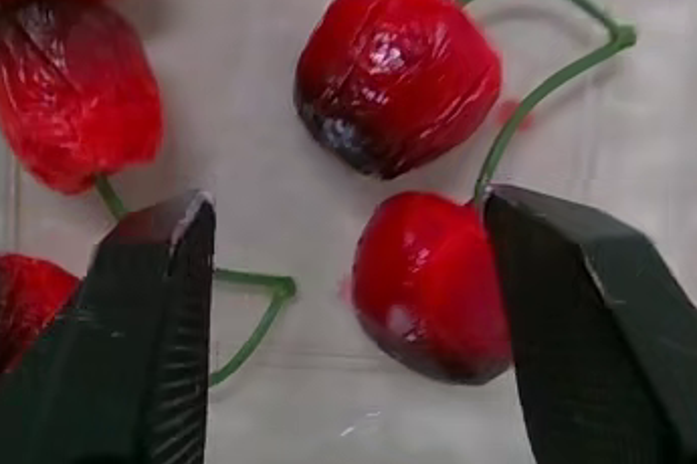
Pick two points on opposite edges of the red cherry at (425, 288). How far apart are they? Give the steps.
Physical size: about 3.2 cm
Opposite edges: (406, 195), (444, 381)
Apparent size = sqrt((444 - 406)^2 + (381 - 195)^2) = 190 px
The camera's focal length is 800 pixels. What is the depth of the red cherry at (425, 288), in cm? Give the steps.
Distance = focal length * physical size / apparent size = 800 * 3.2 / 190 = 13.5 cm
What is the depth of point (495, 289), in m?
0.130
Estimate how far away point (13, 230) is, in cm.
13.8
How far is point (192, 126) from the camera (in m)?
0.135
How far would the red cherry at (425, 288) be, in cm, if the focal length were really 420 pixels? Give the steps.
Distance = focal length * physical size / apparent size = 420 * 3.2 / 190 = 7.1 cm
